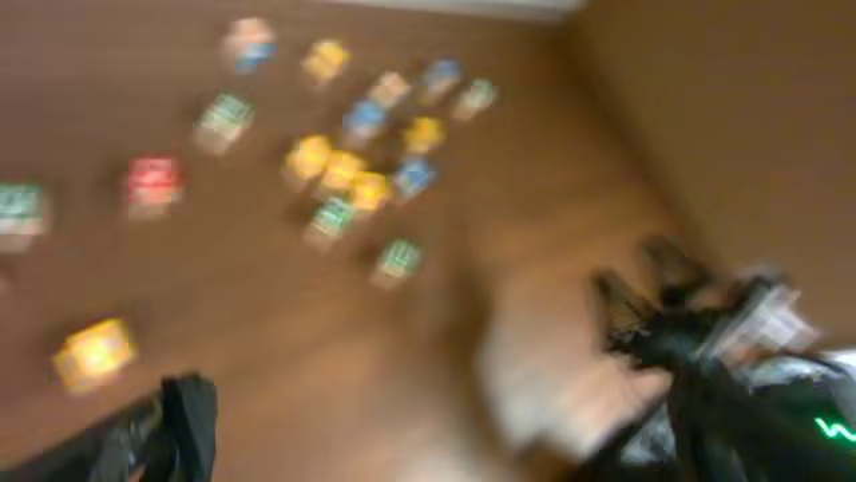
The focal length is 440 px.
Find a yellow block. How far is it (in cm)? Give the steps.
Pixel: (94, 351)
Edge pixels: (83, 329), (107, 383)
Apparent size = √((107 - 83)² + (383 - 329)²) = 59 px
Real size ≈ 4.8 cm
Depth = focal length × real size / apparent size = 440 × 4.8 / 59 = 35.8 cm
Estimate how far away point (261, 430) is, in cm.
37.7
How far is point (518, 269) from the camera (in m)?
0.62
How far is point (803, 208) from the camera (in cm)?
79.2
